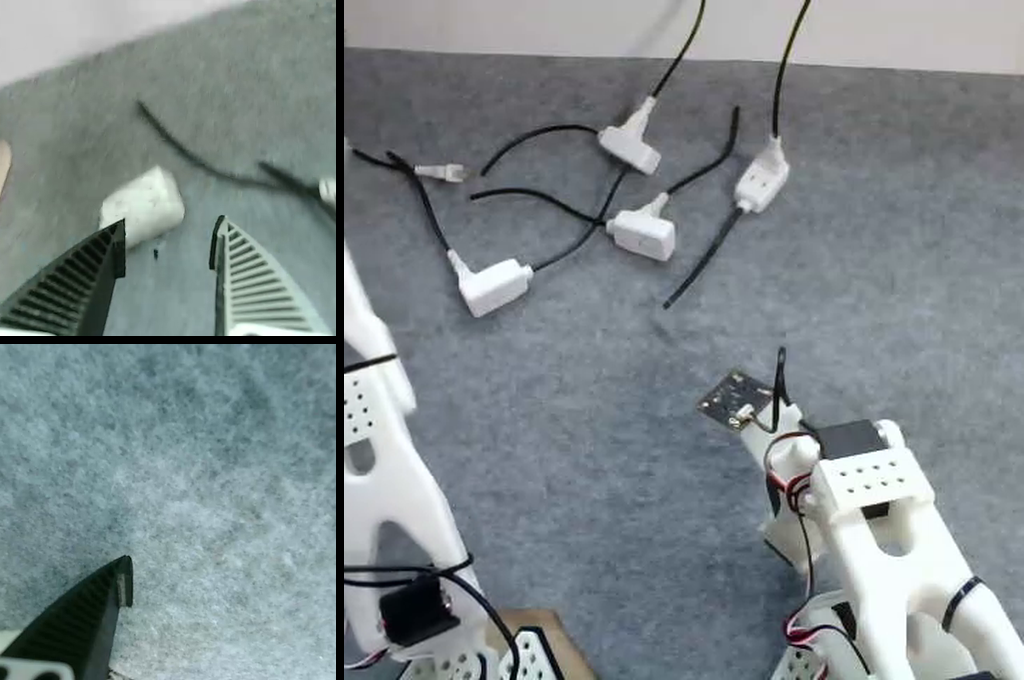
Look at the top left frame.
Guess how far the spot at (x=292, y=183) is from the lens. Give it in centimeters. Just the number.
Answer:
20
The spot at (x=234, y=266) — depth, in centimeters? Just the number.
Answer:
10
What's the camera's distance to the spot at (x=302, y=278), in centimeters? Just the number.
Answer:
18
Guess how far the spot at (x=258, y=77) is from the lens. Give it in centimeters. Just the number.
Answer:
23
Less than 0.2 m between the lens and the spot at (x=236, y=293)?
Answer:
yep
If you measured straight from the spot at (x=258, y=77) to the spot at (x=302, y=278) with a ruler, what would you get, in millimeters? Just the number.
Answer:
121
